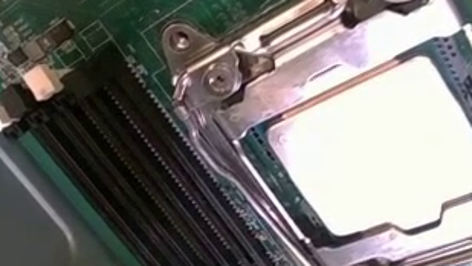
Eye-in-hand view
(1) If I pad the canvas so the silvery square cpu ends up centred, which side needs the extra padding, right or left?
Solution: Right
(2) Would turning the camera to the left make the silvery square cpu drift toward the edge of the frame?
Solution: Yes
